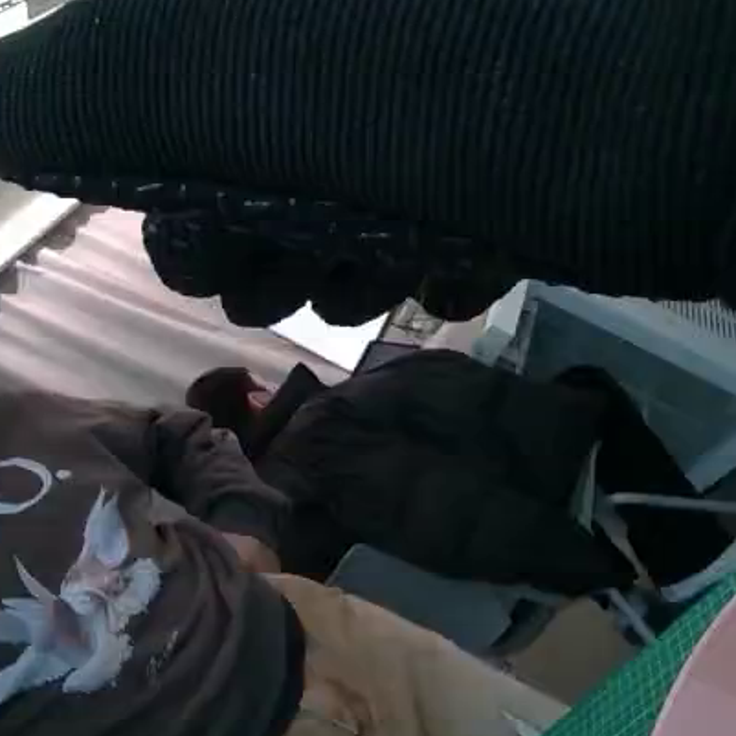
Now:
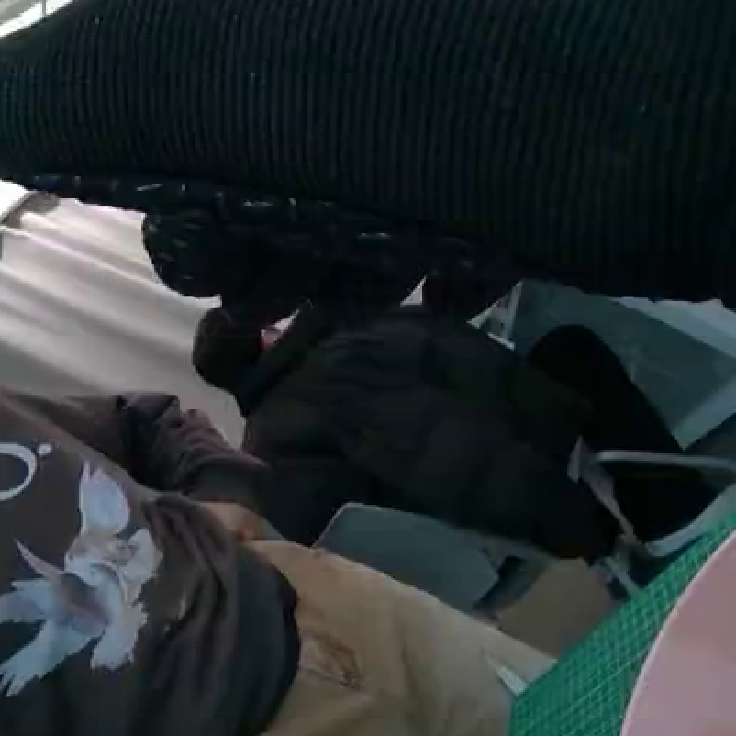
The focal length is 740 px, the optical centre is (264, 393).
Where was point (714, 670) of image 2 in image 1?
[731, 725]
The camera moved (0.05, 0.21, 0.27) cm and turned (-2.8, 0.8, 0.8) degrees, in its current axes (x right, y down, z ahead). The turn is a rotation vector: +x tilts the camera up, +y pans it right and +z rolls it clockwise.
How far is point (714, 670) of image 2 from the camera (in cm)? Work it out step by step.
Match in image 1: (731, 725)
Lens distortion: small
With the camera's turn undone = (731, 725) rotated by (2.8, -0.8, -0.8) degrees = (712, 674)
Parallax in y = 674 - 670 = 4 px, too small to triangulate
Depth ≈ 24.3 cm
